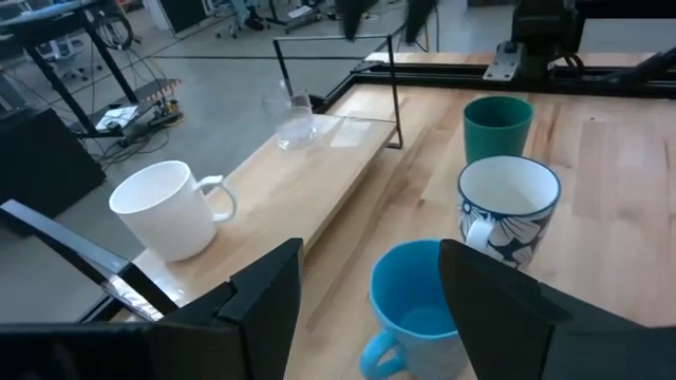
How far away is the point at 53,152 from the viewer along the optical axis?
6.824ft

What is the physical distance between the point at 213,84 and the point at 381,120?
130.11 inches

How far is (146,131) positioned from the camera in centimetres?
280.4

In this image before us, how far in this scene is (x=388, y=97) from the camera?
2.307ft

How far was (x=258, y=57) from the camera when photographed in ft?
12.323

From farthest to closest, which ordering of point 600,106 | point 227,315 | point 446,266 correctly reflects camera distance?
point 600,106 > point 446,266 > point 227,315

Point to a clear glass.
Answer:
(295, 119)

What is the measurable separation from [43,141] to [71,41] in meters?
2.837

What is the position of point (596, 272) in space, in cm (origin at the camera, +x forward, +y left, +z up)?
(33.8, -25.5, -8.0)

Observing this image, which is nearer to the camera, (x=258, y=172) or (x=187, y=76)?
(x=258, y=172)

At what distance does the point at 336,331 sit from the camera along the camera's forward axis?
1.129 feet

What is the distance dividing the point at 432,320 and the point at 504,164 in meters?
0.167

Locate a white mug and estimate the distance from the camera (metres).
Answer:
[169,207], 0.343 metres

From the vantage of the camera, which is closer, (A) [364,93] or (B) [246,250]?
(B) [246,250]

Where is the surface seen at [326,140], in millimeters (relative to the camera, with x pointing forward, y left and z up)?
(535, 22, 82)

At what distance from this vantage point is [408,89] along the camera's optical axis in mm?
716

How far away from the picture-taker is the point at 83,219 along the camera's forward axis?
2.117m

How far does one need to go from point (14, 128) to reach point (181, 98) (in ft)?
5.033

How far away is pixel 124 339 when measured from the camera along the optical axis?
0.035m
